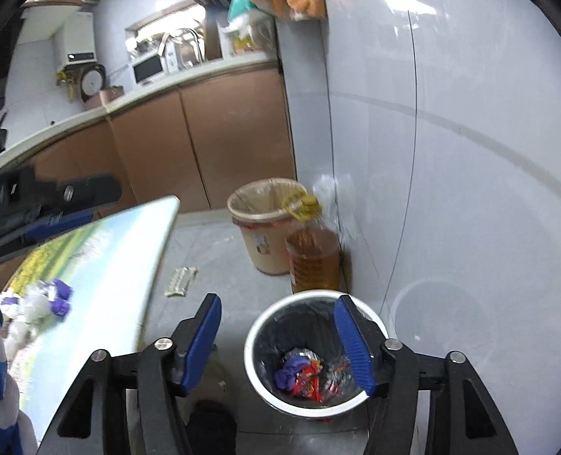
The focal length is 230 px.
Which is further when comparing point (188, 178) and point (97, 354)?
point (188, 178)

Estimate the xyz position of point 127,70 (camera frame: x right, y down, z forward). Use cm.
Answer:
(-111.1, -117.3, 113.4)

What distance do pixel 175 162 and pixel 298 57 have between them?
74.2 centimetres

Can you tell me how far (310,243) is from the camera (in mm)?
643

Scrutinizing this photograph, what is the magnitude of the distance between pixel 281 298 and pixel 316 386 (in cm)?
36.6

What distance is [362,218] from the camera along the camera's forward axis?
50.8 cm

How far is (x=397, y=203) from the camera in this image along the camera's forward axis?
296 millimetres

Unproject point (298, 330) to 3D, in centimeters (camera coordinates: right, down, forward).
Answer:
(4.1, 22.2, 46.9)

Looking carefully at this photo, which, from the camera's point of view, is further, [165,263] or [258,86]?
[165,263]

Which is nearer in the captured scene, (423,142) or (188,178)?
(423,142)

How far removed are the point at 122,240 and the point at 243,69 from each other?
32.22 inches

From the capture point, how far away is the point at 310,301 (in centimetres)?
43.9

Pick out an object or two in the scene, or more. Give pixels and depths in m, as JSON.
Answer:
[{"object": "beige lined bin", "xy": [267, 223], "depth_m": 0.691}, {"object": "flat wrapper", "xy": [180, 280], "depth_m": 0.883}, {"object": "black liner", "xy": [274, 344], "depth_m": 0.425}]

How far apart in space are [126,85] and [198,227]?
1.263 metres

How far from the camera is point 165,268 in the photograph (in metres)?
0.966

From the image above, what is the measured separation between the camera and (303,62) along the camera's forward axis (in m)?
0.630

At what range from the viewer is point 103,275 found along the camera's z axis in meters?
0.264

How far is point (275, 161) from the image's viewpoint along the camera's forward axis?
1030 millimetres
